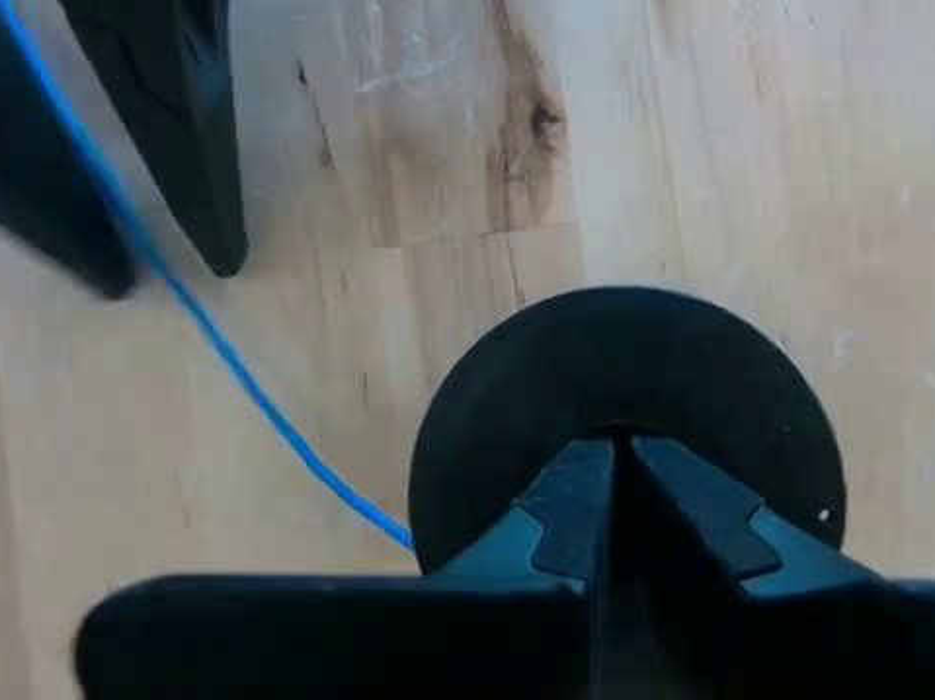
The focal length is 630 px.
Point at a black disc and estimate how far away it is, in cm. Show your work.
Position in the image: (643, 357)
Opposite edges: (418, 435), (821, 412)
Span in pixels = sqrt((821 - 418)^2 + (435 - 412)^2) = 404 px
Real span: about 6.8 cm
Distance = focal length * real span / span in pixels = 630 * 6.8 / 404 = 10.6 cm
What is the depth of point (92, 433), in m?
0.118
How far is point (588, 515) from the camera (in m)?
0.072
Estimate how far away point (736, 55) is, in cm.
10.8
